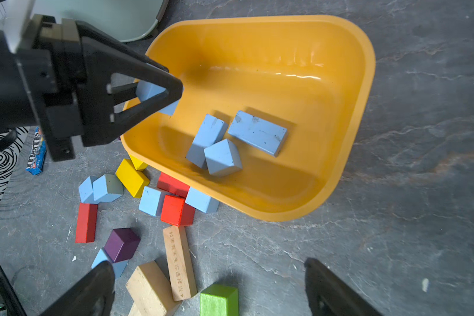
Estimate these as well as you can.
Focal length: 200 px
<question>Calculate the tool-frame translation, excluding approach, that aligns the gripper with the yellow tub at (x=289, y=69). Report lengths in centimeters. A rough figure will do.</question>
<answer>You'd move 9 cm right and 7 cm up.</answer>
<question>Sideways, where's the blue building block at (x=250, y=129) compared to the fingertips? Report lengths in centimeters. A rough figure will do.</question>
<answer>Looks like 5 cm right.</answer>
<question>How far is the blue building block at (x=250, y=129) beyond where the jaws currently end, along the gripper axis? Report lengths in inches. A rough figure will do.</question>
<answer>It's 6 in.</answer>
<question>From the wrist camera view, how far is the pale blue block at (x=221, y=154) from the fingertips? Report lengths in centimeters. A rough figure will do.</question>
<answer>Roughly 13 cm.</answer>
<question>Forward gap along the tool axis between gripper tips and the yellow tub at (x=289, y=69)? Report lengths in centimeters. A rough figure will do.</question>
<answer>18 cm along the approach axis.</answer>
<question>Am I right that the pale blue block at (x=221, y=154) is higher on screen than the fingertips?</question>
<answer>Yes.</answer>
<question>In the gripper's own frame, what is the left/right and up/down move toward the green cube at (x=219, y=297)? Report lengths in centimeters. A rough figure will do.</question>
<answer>Move 1 cm right and 11 cm down.</answer>
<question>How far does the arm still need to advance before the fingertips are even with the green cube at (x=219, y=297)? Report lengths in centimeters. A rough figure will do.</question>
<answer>About 5 cm, forward only.</answer>
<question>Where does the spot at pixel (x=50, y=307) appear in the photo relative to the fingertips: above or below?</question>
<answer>The spot at pixel (x=50, y=307) appears below the fingertips in the photo.</answer>
